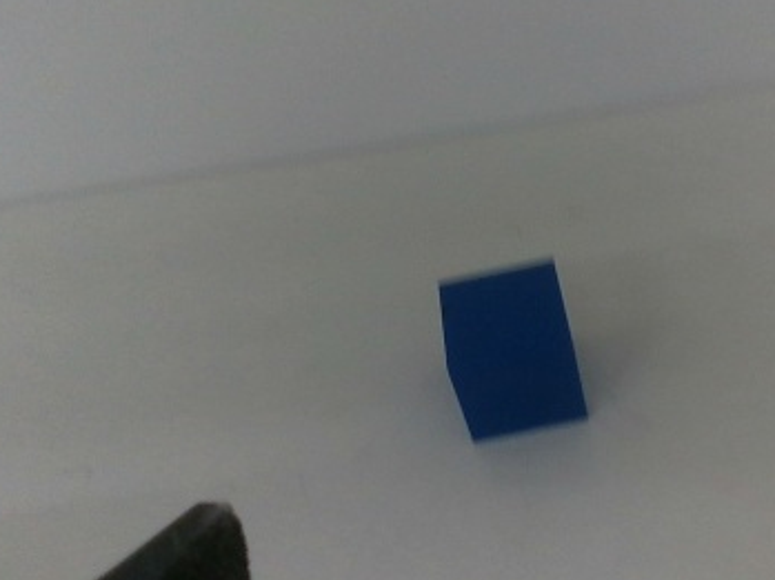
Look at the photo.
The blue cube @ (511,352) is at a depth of 0.383 meters.
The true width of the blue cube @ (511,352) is 0.049 meters.
